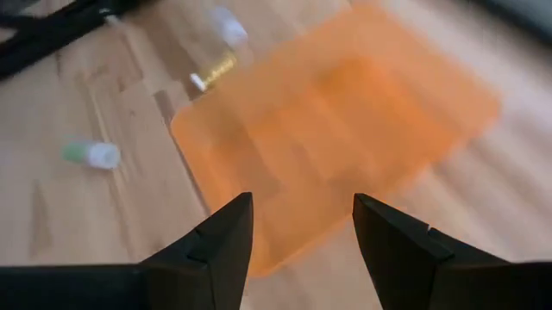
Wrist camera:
left or right for the white cap @ (102, 151)
Answer: Left
Still short of the white cap @ (102, 151) after the jaws advance 40 centimetres straight ahead? Reply YES or NO.
Answer: NO
